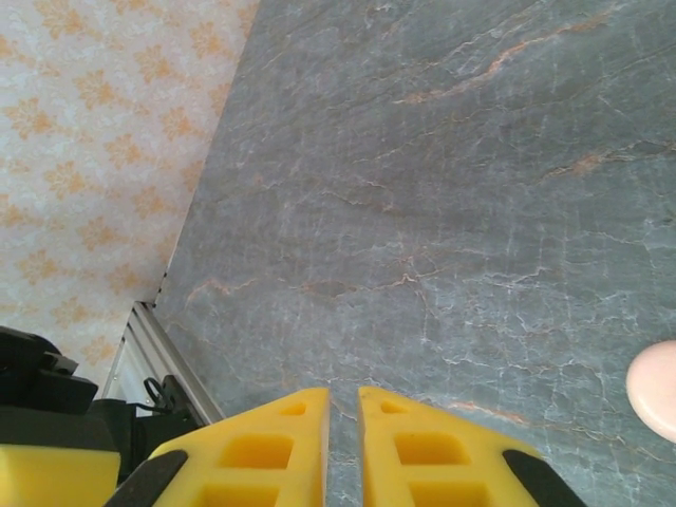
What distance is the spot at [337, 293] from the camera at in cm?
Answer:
That's 39.2 centimetres.
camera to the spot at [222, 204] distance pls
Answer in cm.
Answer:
Approximately 58.7 centimetres.
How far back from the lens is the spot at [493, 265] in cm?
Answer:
29.0 centimetres from the camera.
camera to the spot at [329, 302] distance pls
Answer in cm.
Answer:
The spot at [329, 302] sits about 39.8 centimetres away.
